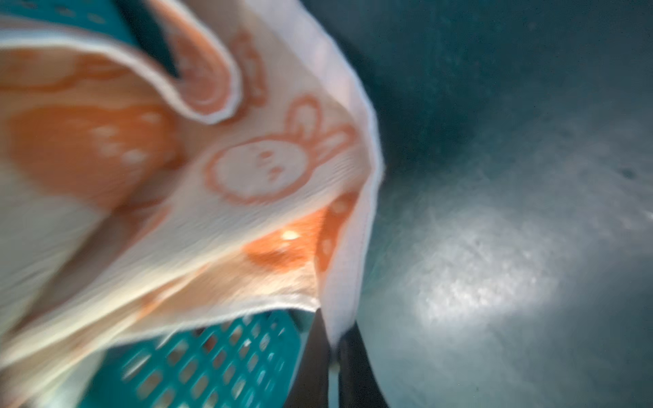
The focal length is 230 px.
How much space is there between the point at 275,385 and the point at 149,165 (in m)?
0.148

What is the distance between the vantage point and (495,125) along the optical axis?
74mm

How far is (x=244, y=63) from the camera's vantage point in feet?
0.310

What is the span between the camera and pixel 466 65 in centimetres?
7.1

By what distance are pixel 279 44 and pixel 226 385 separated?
16.8 centimetres

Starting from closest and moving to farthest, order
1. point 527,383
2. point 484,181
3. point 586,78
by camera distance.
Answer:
point 586,78, point 484,181, point 527,383

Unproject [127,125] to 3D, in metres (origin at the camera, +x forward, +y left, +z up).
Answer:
(0.085, 0.075, 0.023)

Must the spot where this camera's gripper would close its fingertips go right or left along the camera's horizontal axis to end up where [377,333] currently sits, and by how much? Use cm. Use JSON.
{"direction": "right", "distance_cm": 3.3}

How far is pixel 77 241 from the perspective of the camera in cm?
7.0

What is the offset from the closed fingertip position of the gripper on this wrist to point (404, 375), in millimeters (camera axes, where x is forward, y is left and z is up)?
(54, -51, -61)

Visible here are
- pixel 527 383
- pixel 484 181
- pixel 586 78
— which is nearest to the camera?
pixel 586 78

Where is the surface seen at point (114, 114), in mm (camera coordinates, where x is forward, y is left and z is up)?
(83, 77, 26)

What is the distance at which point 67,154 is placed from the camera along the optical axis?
72mm

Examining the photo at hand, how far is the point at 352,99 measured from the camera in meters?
0.084

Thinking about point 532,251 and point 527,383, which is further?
point 527,383

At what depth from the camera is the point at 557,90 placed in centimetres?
6.4

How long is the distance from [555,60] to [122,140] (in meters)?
0.139

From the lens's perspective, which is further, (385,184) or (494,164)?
(385,184)

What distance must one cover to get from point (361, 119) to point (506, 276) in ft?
0.268

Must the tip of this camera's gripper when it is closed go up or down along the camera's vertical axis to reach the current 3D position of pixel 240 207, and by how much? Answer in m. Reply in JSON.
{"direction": "up", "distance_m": 0.045}

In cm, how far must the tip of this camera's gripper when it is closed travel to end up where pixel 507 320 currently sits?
7.9

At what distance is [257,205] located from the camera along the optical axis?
0.080 meters

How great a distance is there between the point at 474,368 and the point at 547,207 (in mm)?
91

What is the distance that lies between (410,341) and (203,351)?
0.119 m

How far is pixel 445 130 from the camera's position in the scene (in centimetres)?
8.1

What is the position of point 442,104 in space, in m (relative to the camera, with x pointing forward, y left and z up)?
(0.078, -0.039, 0.028)

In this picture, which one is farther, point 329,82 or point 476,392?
point 476,392
